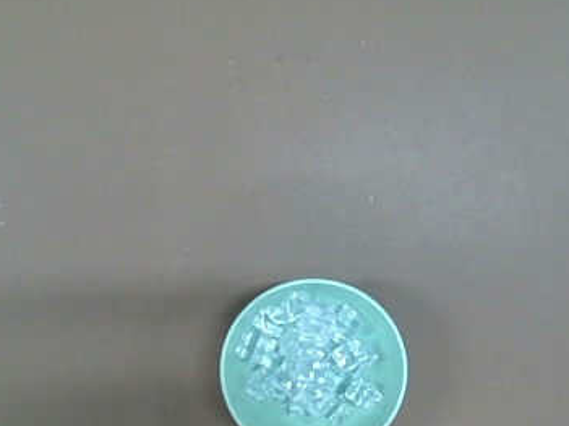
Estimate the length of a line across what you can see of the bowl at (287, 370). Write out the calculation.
Actual size ≈ 13.6 cm
Endpoints: (221, 370), (407, 370)
Apparent size = 407 − 221 = 186 px
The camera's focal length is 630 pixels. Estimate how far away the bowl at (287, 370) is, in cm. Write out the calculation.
Distance from the camera = focal length × actual size ÷ apparent size = 630 × 13.6 ÷ 186 = 46.1 cm
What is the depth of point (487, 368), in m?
0.499
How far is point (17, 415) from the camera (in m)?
0.517
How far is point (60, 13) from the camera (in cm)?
47.9
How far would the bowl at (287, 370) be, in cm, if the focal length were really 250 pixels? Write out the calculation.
Distance from the camera = focal length × actual size ÷ apparent size = 250 × 13.6 ÷ 186 = 18.3 cm
